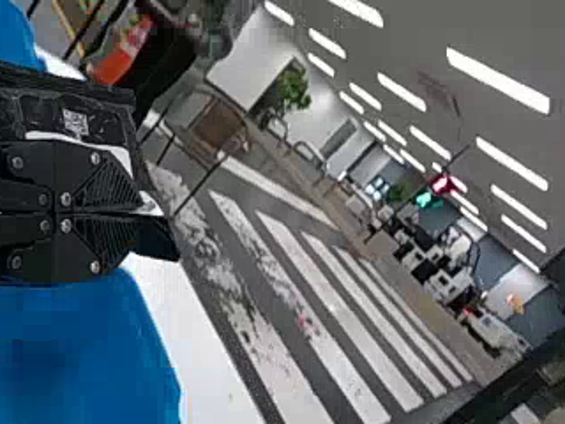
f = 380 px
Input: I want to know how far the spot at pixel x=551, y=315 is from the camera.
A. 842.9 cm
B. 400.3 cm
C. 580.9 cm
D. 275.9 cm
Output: C.
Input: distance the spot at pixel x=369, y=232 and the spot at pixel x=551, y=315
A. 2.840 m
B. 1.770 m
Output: A.
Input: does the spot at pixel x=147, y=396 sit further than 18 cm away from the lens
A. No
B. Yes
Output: B.
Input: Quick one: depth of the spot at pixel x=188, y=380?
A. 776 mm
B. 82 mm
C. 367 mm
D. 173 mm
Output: C.
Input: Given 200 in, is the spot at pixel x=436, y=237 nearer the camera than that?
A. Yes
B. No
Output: B.
